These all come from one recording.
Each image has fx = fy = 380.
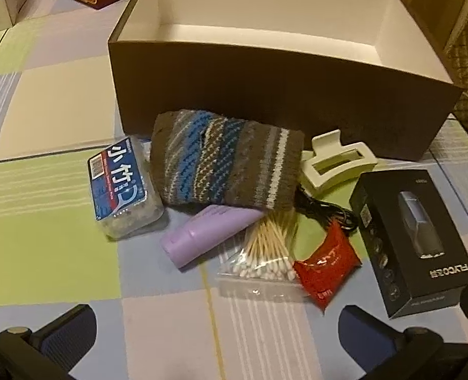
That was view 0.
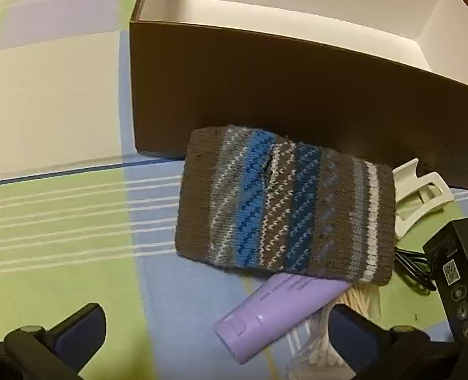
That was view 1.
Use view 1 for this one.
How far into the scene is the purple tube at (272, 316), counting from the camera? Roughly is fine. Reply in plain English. It's roughly 8 inches from the lens.
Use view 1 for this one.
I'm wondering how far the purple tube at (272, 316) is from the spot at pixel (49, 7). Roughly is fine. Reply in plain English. roughly 16 inches
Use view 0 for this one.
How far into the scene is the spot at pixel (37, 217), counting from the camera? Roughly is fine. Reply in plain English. Its depth is about 13 inches.
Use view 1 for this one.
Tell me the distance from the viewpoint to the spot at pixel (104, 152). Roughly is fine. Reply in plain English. Maybe 11 inches.
